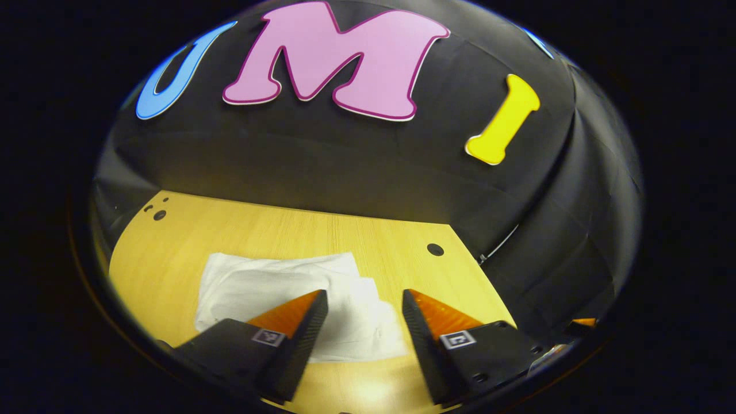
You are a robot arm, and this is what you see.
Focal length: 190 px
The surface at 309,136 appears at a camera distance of 31 cm.
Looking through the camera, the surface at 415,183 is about 44 cm away.
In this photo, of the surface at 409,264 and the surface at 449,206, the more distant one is the surface at 449,206.
